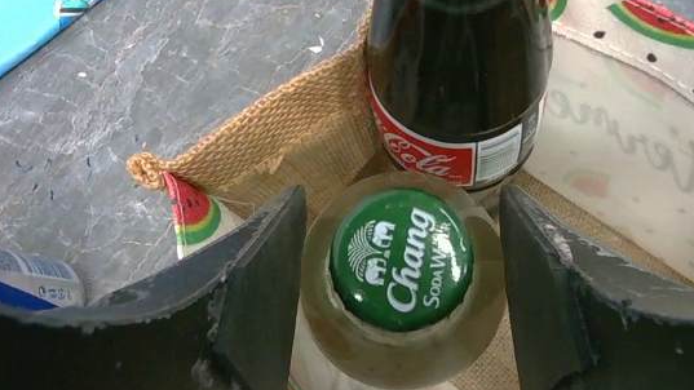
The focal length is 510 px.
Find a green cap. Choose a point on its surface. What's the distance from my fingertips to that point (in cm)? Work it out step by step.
Where the fingertips would meet: at (404, 197), depth ≈ 14.9 cm
Green cap: at (402, 249), depth ≈ 12.6 cm
Ahead = object depth - fingertip depth = 12.6 - 14.9 = -2.3 cm
Right of the fingertips ≈ 0.0 cm
Down from the fingertips ≈ 1.0 cm
Distance = sqrt(ahead^2 + right^2 + down^2) = sqrt((-2.3)^2 + 0.0^2 + 1.0^2) = 2.5 cm
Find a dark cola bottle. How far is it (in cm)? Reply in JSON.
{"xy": [460, 23], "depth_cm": 11.7}
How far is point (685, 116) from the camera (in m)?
0.168
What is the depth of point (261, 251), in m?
0.098
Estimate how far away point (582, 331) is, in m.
0.076
